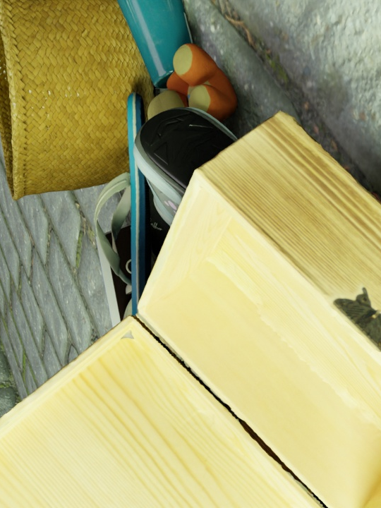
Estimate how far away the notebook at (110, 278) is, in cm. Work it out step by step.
Edge pixels: (110, 232), (111, 324)
Physical size across the view ≈ 14.6 cm
Size in pixels = sqrt((111 - 110)^2 + (324 - 232)^2) = 92 px
Focal length ≈ 650 px
Depth = focal length * physical size / size in pixels = 650 * 14.6 / 92 = 103.2 cm
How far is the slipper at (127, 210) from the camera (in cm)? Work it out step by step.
Edge pixels: (127, 98), (127, 316)
Physical size across the view ≈ 27.4 cm
Size in pixels = 316 - 98 = 218 px
Depth = focal length * physical size / size in pixels = 650 * 27.4 / 218 = 81.7 cm
